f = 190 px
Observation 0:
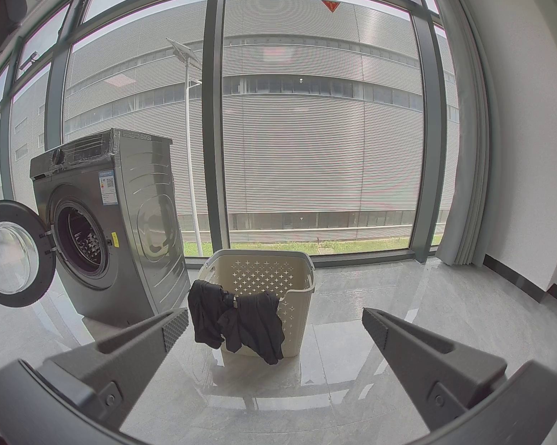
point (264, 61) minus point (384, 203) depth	-35.9 cm
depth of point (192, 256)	124.5 cm
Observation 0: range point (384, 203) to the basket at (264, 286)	101.3 cm
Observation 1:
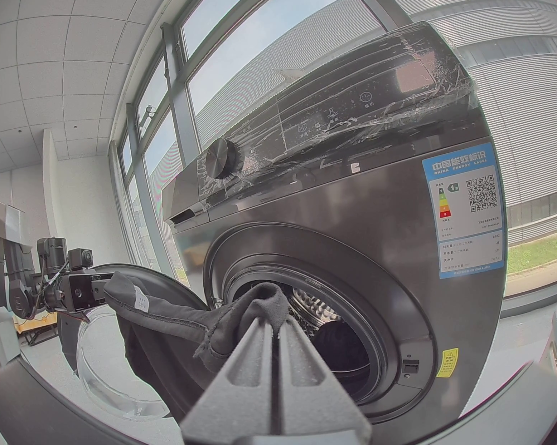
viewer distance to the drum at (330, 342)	42.2 cm
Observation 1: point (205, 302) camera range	42.0 cm
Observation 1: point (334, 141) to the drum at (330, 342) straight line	47.3 cm
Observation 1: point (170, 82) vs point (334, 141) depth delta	106.1 cm
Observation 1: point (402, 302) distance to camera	17.0 cm
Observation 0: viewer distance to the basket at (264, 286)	79.0 cm
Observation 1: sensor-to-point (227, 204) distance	27.6 cm
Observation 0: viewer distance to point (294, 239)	125.4 cm
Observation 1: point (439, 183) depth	12.5 cm
